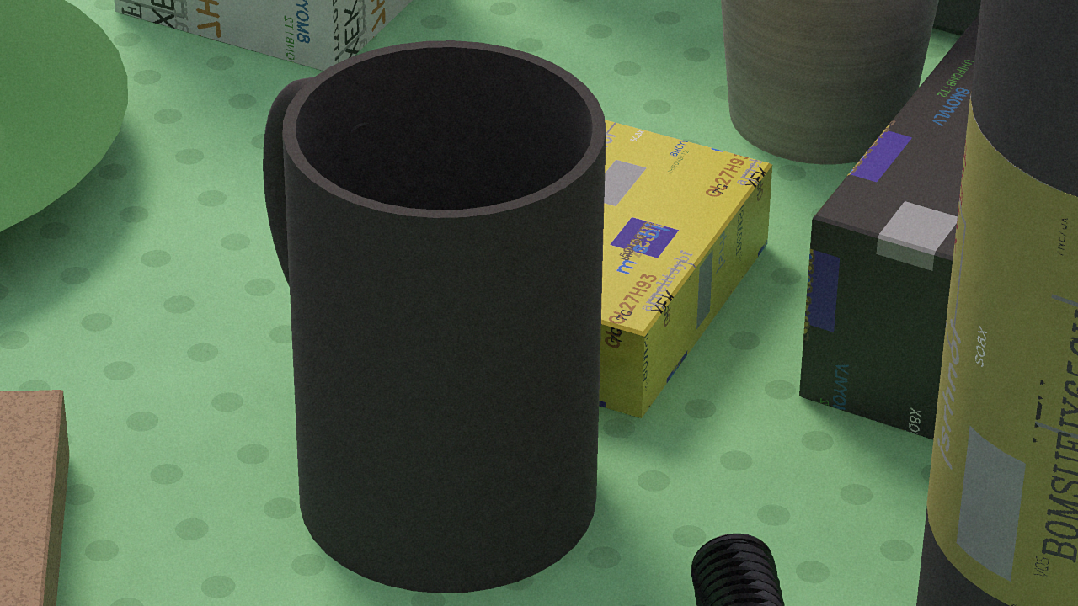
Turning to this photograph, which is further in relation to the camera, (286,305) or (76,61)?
(76,61)

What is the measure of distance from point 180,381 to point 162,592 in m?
0.08

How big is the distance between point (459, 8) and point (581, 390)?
25.7cm

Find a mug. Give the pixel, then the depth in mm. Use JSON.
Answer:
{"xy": [442, 308], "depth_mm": 706}

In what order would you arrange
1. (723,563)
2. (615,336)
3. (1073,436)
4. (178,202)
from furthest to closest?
(178,202), (615,336), (723,563), (1073,436)

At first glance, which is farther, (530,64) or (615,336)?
(615,336)

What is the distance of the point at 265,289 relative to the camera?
2.804 ft

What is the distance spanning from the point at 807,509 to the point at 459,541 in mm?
92

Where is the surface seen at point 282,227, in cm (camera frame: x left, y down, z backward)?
(6.5, -1.9, -79.7)

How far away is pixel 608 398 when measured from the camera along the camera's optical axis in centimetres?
81.1

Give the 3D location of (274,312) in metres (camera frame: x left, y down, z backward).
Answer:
(0.071, 0.003, -0.846)

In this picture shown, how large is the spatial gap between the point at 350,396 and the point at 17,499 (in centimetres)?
8.6

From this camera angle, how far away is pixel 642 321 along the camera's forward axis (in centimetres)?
79.8

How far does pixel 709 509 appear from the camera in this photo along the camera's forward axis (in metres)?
0.78

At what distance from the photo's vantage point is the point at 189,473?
2.598ft

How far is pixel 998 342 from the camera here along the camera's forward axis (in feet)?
2.17

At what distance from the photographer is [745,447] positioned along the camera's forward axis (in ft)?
2.63

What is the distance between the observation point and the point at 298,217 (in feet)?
2.35
